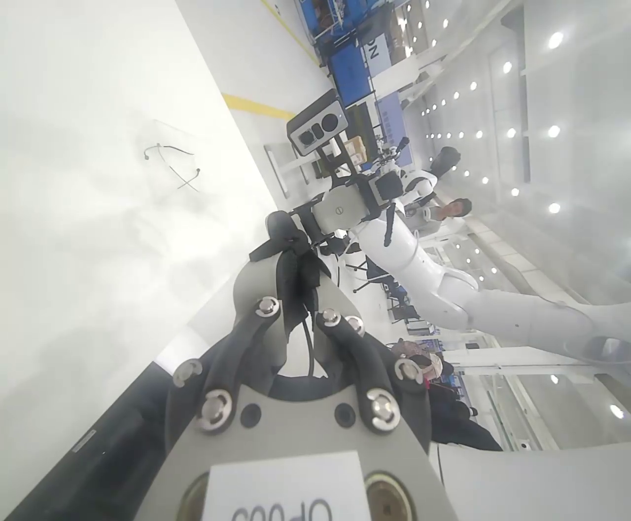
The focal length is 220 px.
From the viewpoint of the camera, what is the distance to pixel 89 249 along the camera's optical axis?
22.4 centimetres

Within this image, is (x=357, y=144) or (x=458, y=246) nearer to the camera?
(x=357, y=144)

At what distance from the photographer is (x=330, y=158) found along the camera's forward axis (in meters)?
0.292

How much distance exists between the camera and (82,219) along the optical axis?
0.225 metres

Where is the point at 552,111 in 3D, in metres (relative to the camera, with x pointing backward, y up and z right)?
(-3.839, 2.579, 4.363)

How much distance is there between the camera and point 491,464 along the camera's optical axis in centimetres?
23.3

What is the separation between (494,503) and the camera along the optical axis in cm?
20.2

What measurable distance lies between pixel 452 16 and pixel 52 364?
7813 millimetres

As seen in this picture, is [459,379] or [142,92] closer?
[142,92]

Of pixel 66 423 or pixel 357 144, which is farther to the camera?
pixel 357 144

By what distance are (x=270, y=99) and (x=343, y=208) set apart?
2.585 meters

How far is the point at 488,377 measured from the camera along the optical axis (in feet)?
16.392

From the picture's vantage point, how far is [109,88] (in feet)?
0.907

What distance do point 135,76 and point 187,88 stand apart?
0.337ft

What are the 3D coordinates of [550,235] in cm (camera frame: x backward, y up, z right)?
(-439.4, 46.5, 494.2)

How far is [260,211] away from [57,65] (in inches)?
13.46

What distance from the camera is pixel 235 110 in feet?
5.499

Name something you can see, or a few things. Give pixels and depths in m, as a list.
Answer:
- blue sign (353, 68): 4.391 m
- white label (282, 485): 0.046 m
